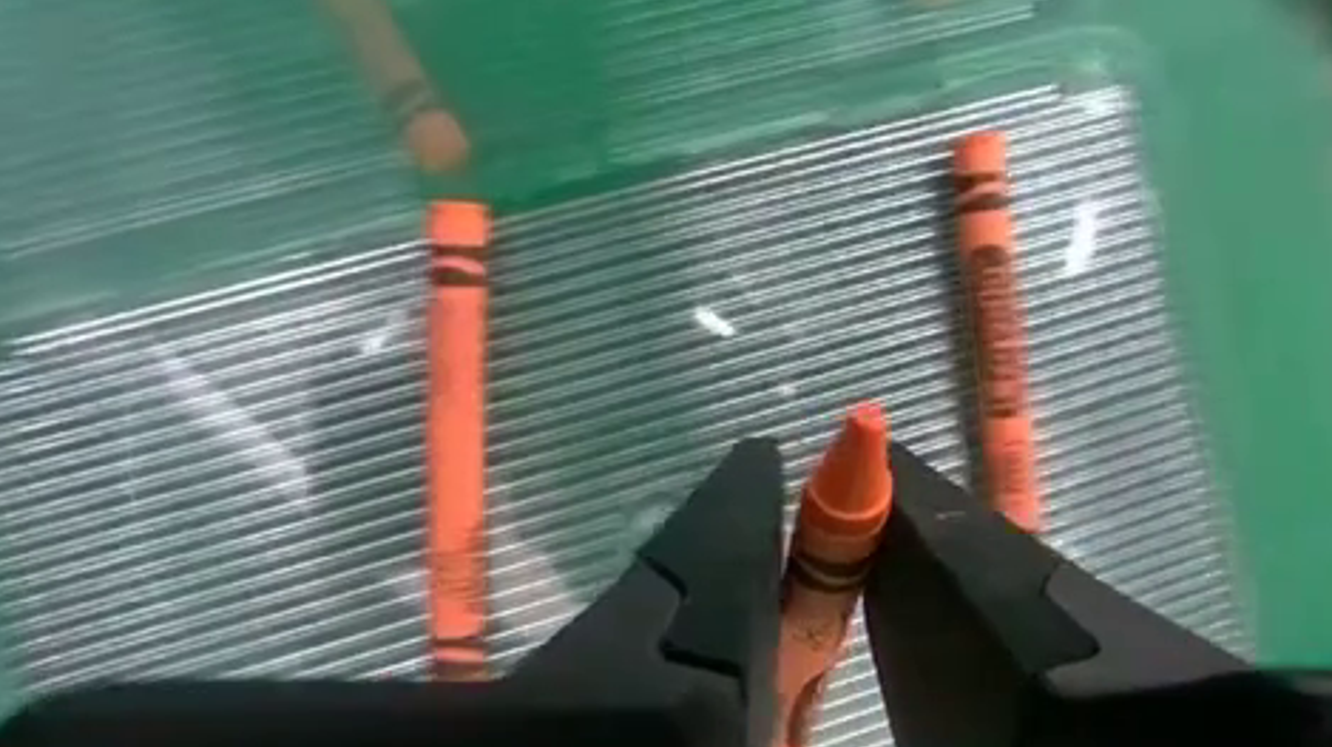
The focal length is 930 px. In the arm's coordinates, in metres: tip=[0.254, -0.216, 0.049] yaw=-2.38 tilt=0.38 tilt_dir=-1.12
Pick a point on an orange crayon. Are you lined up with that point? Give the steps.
Orange crayon: at (825, 535)
Spot straight below the gripper: (774, 439)
Gap right in the image: about -0.006 m, ignoring height (the point only appears right of the landing spot because of the viewpoint)
Gap up in the image: about -0.002 m
Image right, in the arm's axes = (cos(yaw), sin(yaw)) = (cos(-2.38), sin(-2.38)) = (-0.724, -0.690)
Image up, in the arm's axes = (-sin(yaw), cos(yaw)) = (0.690, -0.724)
Move = gap right * image right + gap up * image up = -0.006 * (-0.724, -0.690) + (-0.002) * (0.690, -0.724) = (0.003, 0.006) m
Goal = tip + move = (0.254, -0.216) + (0.003, 0.006) = (0.257, -0.210) m
Length of the move = sqrt(0.003^2 + 0.006^2) = 0.007 m
Lined up (within 0.02 m)? 0.007 < 0.02, so yes
